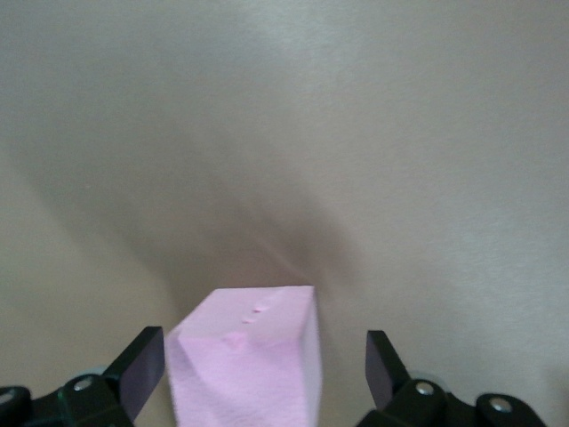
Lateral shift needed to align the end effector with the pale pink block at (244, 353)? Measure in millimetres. 8 millimetres to the left
